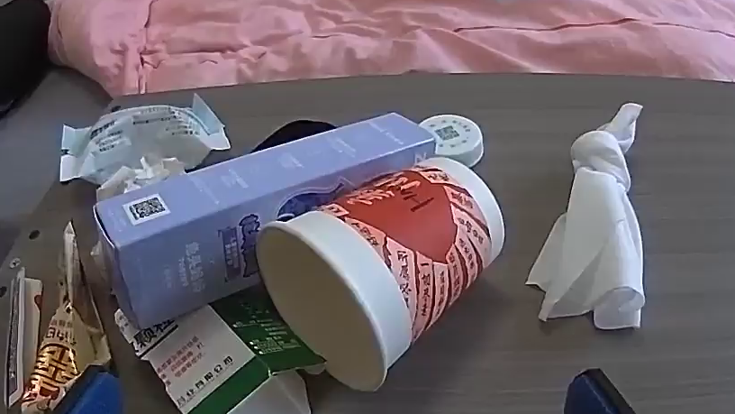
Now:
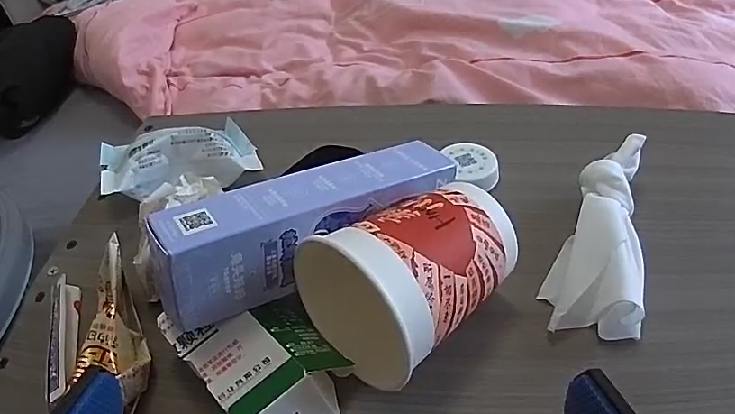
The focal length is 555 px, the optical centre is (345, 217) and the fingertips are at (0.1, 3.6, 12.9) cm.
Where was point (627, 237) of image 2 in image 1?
[624, 216]
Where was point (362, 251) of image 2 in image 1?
[327, 238]
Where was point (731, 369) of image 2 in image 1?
out of view
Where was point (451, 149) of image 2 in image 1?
[431, 121]
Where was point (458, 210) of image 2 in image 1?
[436, 189]
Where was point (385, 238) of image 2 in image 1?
[353, 223]
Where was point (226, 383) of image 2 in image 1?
[186, 385]
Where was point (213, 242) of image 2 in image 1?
[165, 231]
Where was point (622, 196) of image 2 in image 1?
[618, 170]
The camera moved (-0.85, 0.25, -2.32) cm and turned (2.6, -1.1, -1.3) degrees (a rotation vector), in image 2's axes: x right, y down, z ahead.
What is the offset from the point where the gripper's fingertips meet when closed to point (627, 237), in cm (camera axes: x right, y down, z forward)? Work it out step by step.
Same point in image 1: (624, 216)
Lens distortion: too large to triangulate
Estimated depth ≈ 24.0 cm
Right of the camera ≈ 13.4 cm
Down from the camera ≈ 1.0 cm
From the fingertips = (right, down, depth) - fingertips = (13.4, 1.0, 24.0) - (0.1, 3.6, 12.9) = (13.3, -2.6, 11.1) cm
Between the fingers? no
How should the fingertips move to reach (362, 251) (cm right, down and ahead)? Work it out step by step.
Same point in image 1: (327, 238)
Lens distortion: small
Without the rotation = (327, 238) rotated by (-2.6, 1.1, 1.3) degrees = (337, 263)
Disparity in x = 337 - 362 = -25 px
Pixels from centre = 337 - 345 = -8 px
Depth = (focal length × move right - pixels from centre × move ahead) / disparity = (555 × (-0.85) - (-8) × (-2.32)) / (-25) = (-471.75 - 18.56) / (-25) = -490.31 / (-25) = 19.6 cm
Right of the camera = (x - centre x) × depth / focal length = (362 - 345) × 19.6 / 555 = 0.6 cm
Down from the camera = (y - centre y) × depth / focal length = (251 - 217) × 19.6 / 555 = 1.2 cm
From the fingertips = (right, down, depth) - fingertips = (0.6, 1.2, 19.6) - (0.1, 3.6, 12.9) = (0.5, -2.4, 6.7) cm
Between the fingers? no
